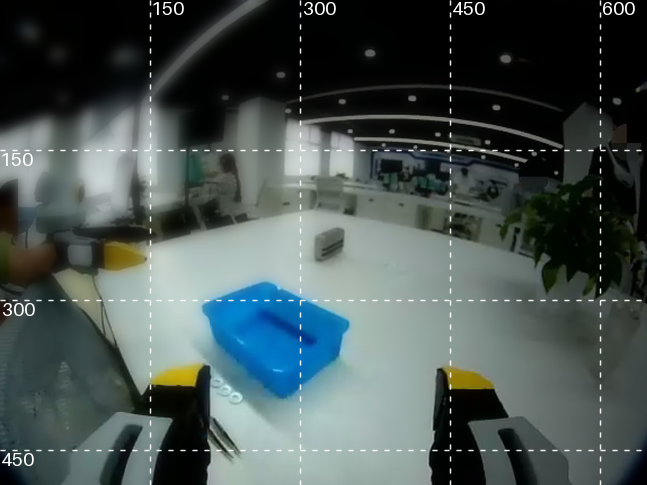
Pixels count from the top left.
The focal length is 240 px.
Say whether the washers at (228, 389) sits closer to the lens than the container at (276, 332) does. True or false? True
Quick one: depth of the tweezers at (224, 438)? 6.0 inches
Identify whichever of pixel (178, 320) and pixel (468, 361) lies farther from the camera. Pixel (178, 320)
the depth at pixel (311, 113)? 201.0 inches
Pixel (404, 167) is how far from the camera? 221.8 inches
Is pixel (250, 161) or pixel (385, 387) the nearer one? Pixel (385, 387)
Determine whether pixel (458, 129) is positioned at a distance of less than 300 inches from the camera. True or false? True
